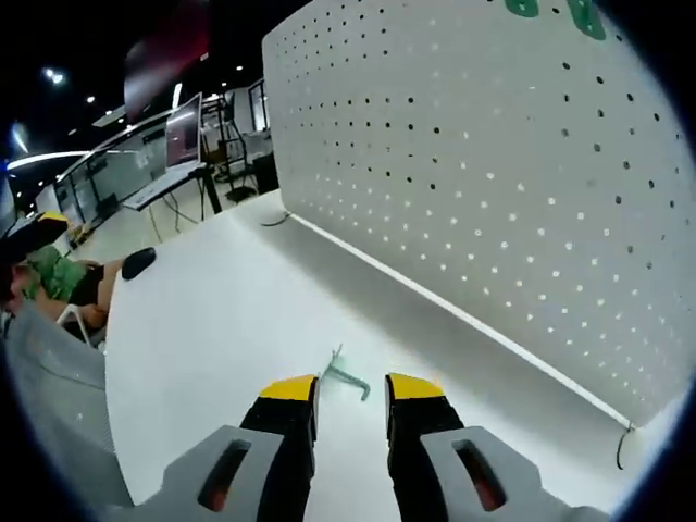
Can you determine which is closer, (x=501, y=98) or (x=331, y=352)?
(x=501, y=98)

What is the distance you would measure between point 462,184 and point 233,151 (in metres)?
5.00

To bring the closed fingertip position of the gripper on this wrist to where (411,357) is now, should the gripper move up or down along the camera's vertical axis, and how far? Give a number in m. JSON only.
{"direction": "down", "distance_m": 0.027}

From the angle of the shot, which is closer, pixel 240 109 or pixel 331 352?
pixel 331 352

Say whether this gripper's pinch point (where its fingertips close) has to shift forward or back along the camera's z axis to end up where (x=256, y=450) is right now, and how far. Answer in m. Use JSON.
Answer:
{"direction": "back", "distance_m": 0.085}

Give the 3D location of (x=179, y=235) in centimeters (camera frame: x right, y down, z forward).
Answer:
(-40.4, -7.8, 42.6)

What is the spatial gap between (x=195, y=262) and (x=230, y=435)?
0.38 meters

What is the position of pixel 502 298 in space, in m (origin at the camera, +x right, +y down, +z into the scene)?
(0.140, 0.028, 0.178)

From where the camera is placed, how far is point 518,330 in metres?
0.17

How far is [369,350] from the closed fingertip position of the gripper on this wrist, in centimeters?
8.2

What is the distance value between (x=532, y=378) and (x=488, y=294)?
104mm

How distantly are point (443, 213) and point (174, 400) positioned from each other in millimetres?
321

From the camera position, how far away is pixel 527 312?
6.33 inches

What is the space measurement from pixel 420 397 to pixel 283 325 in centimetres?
18.2

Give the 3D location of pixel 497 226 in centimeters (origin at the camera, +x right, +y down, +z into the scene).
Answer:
(11.7, -3.4, 15.6)

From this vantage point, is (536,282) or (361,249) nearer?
(536,282)

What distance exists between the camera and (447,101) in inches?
5.19

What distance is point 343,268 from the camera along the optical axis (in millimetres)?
304

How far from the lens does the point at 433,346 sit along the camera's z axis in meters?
0.20

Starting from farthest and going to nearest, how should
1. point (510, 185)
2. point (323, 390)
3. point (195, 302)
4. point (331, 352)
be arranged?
point (195, 302) > point (331, 352) > point (323, 390) > point (510, 185)

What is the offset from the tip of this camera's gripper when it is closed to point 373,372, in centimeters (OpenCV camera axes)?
(0.8, 3.6, 6.0)

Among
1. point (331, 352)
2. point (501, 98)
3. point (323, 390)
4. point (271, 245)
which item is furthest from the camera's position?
point (271, 245)

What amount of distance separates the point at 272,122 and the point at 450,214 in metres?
0.34

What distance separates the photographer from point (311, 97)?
23.2cm

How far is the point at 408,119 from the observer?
166 mm

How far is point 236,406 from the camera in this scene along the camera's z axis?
158 mm

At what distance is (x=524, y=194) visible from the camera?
4.95 inches
